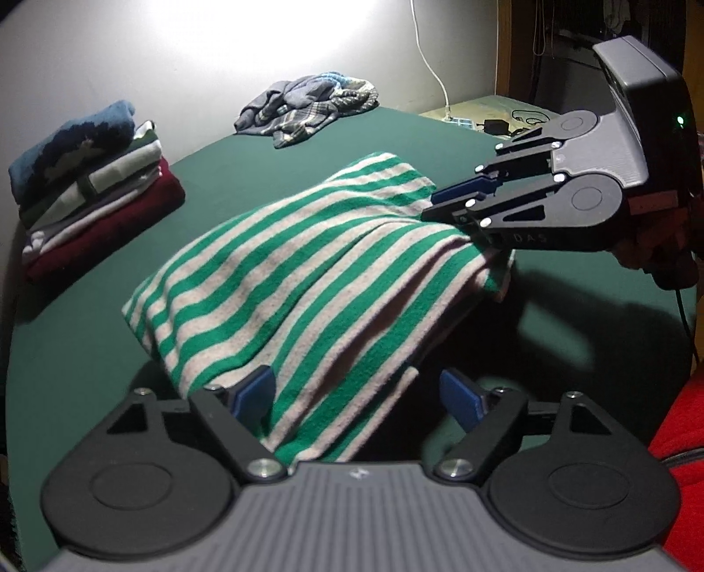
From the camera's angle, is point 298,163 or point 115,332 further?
point 298,163

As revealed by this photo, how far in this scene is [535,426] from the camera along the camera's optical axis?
8.7cm

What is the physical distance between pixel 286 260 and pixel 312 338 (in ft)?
0.180

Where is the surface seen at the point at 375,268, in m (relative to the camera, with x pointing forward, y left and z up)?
(0.176, -0.007, 0.013)

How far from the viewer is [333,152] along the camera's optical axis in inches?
17.81

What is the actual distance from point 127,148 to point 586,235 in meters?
0.479

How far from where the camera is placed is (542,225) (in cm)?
15.2

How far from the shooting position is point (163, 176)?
36.5cm

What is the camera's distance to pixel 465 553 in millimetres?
38

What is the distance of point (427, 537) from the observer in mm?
43

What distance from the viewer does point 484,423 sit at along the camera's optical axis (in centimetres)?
7.8

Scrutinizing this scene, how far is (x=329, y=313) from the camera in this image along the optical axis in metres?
0.159

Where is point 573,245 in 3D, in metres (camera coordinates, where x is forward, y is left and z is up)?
(0.145, -0.110, 0.024)

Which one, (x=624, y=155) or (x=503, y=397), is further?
(x=624, y=155)

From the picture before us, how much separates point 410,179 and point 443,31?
3.229 feet

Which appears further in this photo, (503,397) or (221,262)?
(221,262)

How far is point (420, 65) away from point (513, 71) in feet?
2.040

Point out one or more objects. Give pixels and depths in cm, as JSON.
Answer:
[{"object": "green bed", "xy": [132, 374], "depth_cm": 21.4}, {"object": "green-and-cream striped sweater", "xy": [308, 282], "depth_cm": 17.8}]
